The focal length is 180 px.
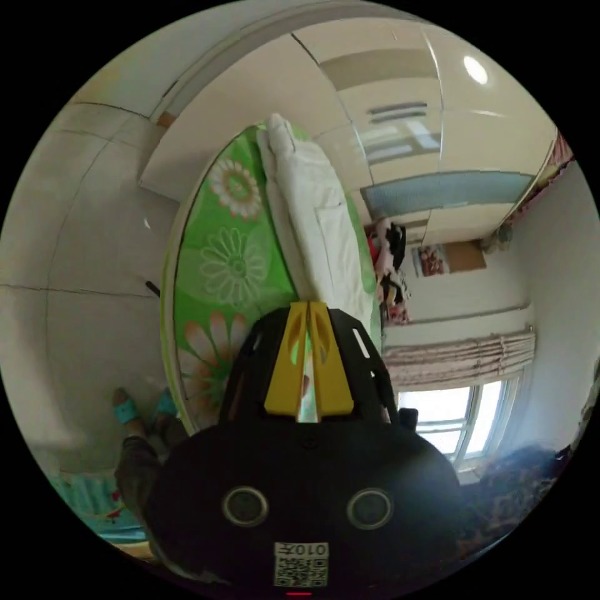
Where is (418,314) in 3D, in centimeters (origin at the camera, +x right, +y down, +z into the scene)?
(143.1, 10.4, 189.3)

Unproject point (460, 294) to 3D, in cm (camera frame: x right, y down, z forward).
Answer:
(192.1, -14.8, 161.7)

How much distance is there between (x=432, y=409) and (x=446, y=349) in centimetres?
111.5

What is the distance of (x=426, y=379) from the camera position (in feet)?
5.411

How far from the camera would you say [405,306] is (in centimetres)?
197.8

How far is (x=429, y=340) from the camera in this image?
1.751 metres

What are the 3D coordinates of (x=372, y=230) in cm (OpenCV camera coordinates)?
(56.5, -60.9, 126.9)

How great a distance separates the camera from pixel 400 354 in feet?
5.930

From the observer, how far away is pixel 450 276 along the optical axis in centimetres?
169.2

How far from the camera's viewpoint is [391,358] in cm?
183.7

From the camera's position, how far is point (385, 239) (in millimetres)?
1104

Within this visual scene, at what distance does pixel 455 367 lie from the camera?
144.8 centimetres

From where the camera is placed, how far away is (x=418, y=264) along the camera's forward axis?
6.206 feet
